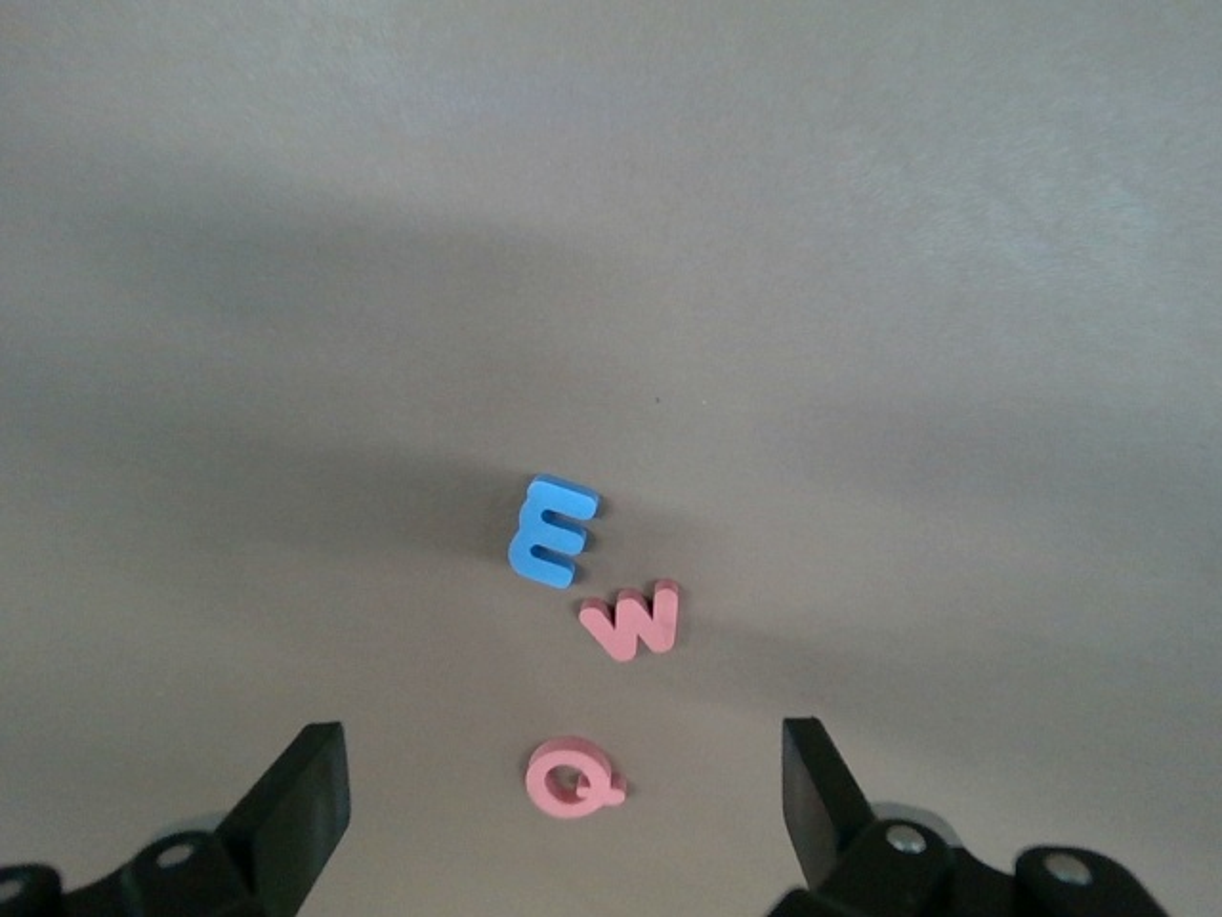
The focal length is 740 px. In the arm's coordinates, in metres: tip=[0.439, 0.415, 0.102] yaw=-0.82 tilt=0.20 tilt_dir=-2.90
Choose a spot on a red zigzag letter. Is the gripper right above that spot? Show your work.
Red zigzag letter: at (617, 631)
Spot straight below the gripper: (610, 545)
Error right in the image ≈ 0.002 m
Error up in the image ≈ -0.030 m
Image right, in the arm's axes = (cos(yaw), sin(yaw)) = (cos(-0.82), sin(-0.82)) = (0.682, -0.731)
Image up, in the arm's axes = (-sin(yaw), cos(yaw)) = (0.731, 0.682)
Move = error right × image right + error up × image up = 0.002 × (0.682, -0.731) + (-0.030) × (0.731, 0.682) = (-0.021, -0.022) m
Target = tip + move = (0.439, 0.415) + (-0.021, -0.022) = (0.418, 0.393) m
Length of the move = √((-0.021)² + (-0.022)²) = 0.030 m
Lined up (within 0.02 m)? 0.030 ≥ 0.02, so no
